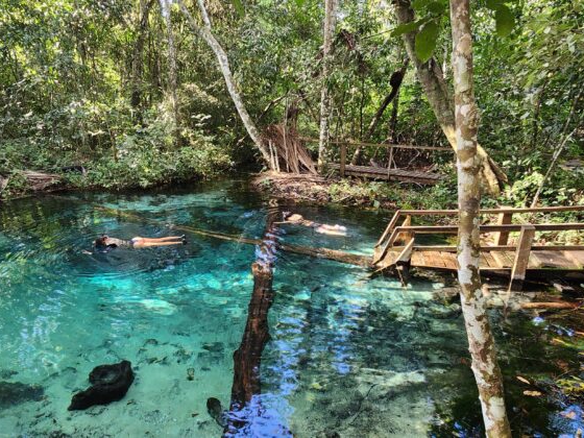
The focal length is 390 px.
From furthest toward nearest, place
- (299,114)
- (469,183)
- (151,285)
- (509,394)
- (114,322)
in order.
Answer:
(299,114), (151,285), (114,322), (509,394), (469,183)

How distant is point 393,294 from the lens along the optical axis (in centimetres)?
652

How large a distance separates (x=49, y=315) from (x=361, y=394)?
4.42 m

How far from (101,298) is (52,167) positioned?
34.2ft

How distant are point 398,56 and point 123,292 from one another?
1099cm

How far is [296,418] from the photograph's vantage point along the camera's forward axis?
3894mm

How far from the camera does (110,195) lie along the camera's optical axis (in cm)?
1272

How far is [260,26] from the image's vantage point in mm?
14749

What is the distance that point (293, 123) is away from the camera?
54.4 feet

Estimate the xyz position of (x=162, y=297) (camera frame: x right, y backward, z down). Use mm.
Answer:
(-2146, -6094, 1288)

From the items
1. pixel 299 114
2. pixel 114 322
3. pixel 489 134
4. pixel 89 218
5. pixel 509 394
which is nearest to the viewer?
pixel 509 394

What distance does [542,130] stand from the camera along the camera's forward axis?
34.6 feet

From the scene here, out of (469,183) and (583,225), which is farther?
(583,225)

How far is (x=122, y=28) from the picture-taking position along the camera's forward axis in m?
16.3

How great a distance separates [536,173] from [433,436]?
7954 mm

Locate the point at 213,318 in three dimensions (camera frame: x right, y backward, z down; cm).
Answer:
(-119, -561, 147)

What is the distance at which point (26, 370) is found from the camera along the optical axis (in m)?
4.15

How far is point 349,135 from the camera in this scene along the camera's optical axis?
18.1 meters

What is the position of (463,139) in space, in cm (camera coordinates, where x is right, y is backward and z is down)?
(89, -224, -43)

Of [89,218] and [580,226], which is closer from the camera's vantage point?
[580,226]

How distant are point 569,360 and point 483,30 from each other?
9974mm

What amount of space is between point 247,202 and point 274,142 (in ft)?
13.3

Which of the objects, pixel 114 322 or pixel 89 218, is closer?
pixel 114 322
